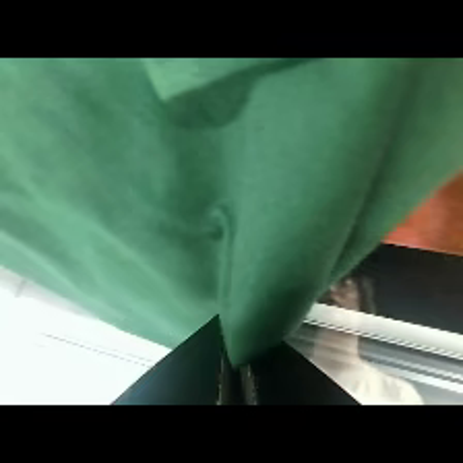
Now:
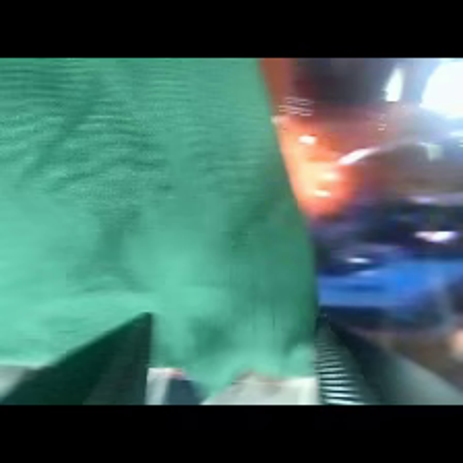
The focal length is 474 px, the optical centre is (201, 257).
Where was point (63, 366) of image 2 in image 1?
on the gripper
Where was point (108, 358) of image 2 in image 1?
on the gripper
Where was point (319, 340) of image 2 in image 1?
on the gripper
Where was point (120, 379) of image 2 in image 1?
on the gripper
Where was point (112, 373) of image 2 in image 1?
on the gripper
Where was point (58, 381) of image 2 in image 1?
on the gripper
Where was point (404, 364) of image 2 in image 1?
on the gripper
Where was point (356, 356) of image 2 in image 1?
on the gripper
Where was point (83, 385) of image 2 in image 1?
on the gripper
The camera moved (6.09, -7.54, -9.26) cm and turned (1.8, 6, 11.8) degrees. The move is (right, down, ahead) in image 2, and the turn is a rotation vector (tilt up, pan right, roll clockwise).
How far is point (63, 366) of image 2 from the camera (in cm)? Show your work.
Same point in image 1: it moves with the camera, so can't triangulate
Estimated depth: about 11.7 cm
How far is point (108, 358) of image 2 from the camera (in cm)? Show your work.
Same point in image 1: it moves with the camera, so can't triangulate
Estimated depth: about 12.3 cm
